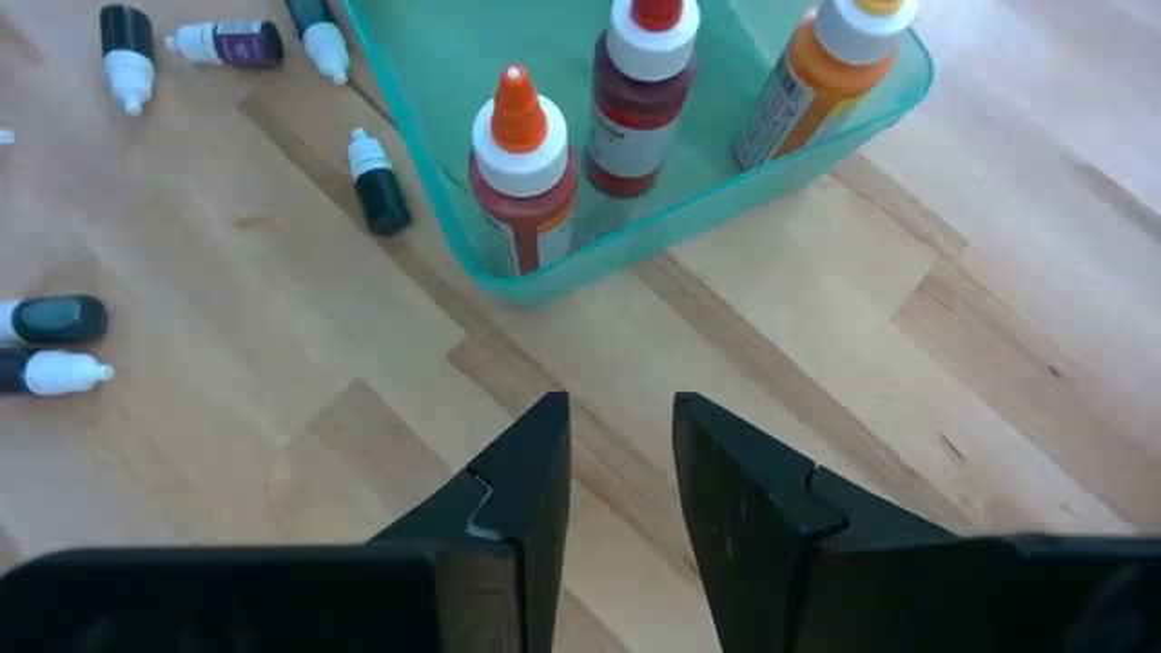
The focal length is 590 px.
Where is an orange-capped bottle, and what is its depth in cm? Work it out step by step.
Position in the image: (837, 60)
Endpoints: (782, 56), (859, 101)
Span in the image = √((859 - 782)² + (101 - 56)²) = 89 px
Physical span ≈ 3.1 cm
Depth = focal length · physical span / span in the image = 590 · 3.1 / 89 = 20.6 cm
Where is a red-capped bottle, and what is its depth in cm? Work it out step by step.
Position in the image: (643, 62)
Endpoints: (594, 91), (683, 101)
Span in the image = √((683 - 594)² + (101 - 91)²) = 90 px
Physical span ≈ 3.0 cm
Depth = focal length · physical span / span in the image = 590 · 3.0 / 90 = 19.7 cm
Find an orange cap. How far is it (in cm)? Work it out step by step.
Position in the image: (517, 116)
Endpoints: (494, 107), (541, 107)
Span in the image = 541 - 494 = 47 px
Physical span ≈ 1.2 cm
Depth = focal length · physical span / span in the image = 590 · 1.2 / 47 = 15.1 cm
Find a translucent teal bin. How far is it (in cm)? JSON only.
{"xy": [441, 46], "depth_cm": 28.1}
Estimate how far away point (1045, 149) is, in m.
0.280
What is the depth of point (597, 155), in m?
0.238
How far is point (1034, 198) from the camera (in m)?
0.273
